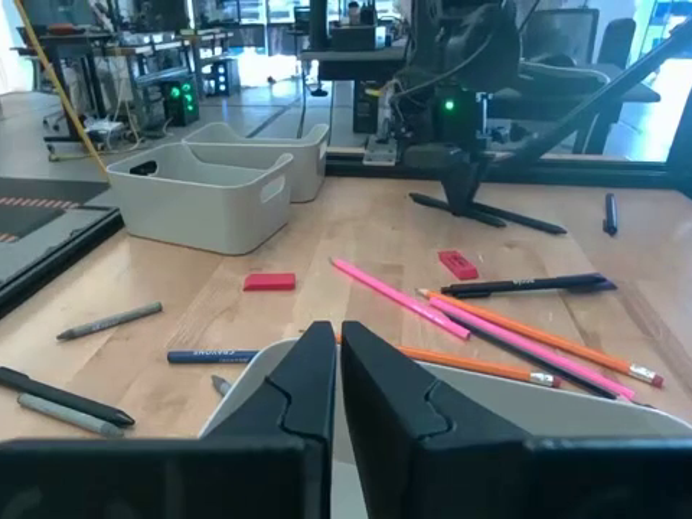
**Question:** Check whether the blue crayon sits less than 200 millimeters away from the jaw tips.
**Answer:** No

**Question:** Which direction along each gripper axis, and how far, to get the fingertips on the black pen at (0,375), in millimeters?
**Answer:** 223 millimeters to the left, 134 millimeters down, 189 millimeters forward

